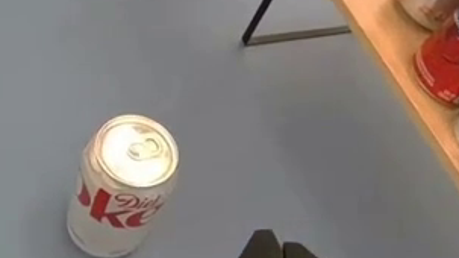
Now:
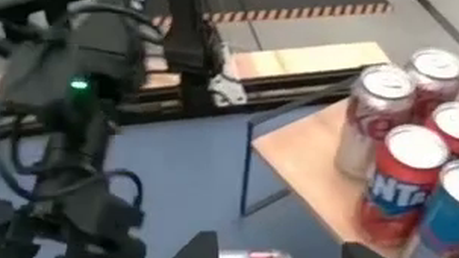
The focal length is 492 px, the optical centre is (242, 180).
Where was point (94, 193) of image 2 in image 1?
out of view
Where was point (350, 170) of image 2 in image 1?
[412, 12]
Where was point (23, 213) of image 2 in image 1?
out of view
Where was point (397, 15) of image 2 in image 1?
out of view
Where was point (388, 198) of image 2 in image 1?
out of view
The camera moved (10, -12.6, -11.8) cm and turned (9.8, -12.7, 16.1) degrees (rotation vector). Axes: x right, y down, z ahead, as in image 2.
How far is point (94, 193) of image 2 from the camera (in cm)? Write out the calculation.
Match in image 1: out of view, so can't triangulate
Depth ≈ 41.9 cm
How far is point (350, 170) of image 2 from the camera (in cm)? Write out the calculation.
Match in image 1: (412, 12)
Lens distortion: small
With the camera's turn undone = (412, 12) rotated by (-9.8, 12.7, -16.1) degrees = (485, 33)
Shift in y = 33 − 170 = -137 px
Pixels from centre = 33 − 180 = -147 px
Depth = (focal length × move down − pixels from centre × move ahead) ÷ shift = (492 × (-12.6) − (-147) × (-11.8)) ÷ (-137) = (-6199.2 − 1734.6) ÷ (-137) = -7933.8 ÷ (-137) = 57.9 cm
